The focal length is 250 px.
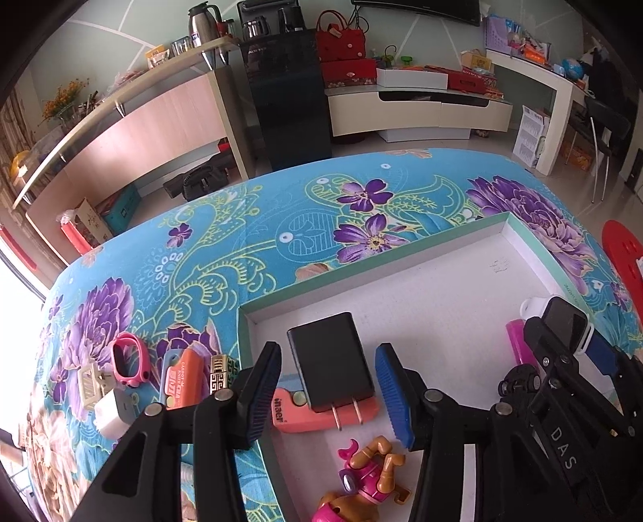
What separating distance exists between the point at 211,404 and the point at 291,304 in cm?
13.9

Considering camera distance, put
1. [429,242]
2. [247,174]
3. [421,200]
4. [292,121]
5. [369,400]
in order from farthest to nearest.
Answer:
[292,121], [247,174], [421,200], [429,242], [369,400]

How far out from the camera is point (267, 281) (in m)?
0.23

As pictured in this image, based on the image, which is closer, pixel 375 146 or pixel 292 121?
pixel 292 121

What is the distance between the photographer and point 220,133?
106.3 cm

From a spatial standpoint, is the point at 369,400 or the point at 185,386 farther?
the point at 185,386

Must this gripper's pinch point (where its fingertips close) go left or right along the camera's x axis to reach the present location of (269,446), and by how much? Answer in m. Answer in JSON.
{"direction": "left", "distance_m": 0.037}

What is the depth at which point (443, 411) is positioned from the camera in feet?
0.21

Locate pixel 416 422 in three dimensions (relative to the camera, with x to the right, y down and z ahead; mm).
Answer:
(28, 44, 65)

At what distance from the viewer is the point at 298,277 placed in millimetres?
231

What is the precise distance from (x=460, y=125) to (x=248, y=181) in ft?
4.83

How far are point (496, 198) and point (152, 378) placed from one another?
45.5 centimetres

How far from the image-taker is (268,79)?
77.2 centimetres

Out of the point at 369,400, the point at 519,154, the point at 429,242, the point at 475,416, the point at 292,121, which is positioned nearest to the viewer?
the point at 475,416

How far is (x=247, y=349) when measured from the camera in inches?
6.89

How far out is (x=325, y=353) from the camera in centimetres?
14.2

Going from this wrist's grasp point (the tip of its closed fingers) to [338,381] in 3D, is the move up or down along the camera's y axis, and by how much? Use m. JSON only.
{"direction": "down", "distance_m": 0.022}

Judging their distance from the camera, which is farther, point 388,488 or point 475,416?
point 388,488

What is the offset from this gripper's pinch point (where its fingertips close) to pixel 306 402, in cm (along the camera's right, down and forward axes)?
(-1.3, 4.3, 1.7)

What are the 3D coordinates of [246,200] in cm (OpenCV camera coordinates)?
(-10.6, -10.9, 30.2)

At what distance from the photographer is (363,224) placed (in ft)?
0.84

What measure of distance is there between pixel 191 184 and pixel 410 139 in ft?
3.97

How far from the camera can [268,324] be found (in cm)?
20.4

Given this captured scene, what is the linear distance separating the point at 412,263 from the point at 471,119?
156.2cm

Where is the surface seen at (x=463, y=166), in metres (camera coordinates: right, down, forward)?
(0.207, -0.178, 0.302)

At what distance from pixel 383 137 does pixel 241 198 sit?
127.8 centimetres

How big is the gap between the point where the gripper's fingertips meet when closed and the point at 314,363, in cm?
1.7
